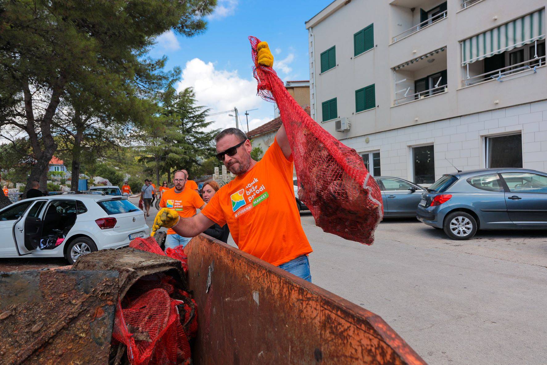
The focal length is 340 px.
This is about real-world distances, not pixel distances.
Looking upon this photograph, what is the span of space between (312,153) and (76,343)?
1.60m

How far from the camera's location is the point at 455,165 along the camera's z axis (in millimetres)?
13344

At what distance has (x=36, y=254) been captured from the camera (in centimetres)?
693

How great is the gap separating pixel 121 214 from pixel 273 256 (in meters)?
6.13

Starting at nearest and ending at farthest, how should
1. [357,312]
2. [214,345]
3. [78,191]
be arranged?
[357,312] → [214,345] → [78,191]

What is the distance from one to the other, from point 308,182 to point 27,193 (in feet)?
37.1

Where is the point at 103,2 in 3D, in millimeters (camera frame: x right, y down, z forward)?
(-4097, -4354, 8281)

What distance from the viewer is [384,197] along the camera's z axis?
10.9 meters

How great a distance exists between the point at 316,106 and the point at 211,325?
19.5 meters

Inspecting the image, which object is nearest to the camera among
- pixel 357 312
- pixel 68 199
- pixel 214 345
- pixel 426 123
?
pixel 357 312

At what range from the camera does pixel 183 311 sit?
99.4 inches

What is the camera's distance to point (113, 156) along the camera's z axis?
60.4 feet

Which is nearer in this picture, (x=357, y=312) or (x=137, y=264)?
(x=357, y=312)

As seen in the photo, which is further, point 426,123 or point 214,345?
point 426,123

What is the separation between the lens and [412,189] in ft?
35.3

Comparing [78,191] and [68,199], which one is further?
[78,191]

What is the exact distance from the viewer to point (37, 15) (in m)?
8.34

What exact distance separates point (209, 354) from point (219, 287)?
18.4 inches

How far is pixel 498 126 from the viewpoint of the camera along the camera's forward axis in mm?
11883

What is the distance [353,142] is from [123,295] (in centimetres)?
1732

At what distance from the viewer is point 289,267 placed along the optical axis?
2.24m

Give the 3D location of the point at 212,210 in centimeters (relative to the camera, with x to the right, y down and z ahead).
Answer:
(-48, 22, 272)

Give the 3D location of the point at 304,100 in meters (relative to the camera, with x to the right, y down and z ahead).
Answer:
(2.76, -7.40, 31.00)
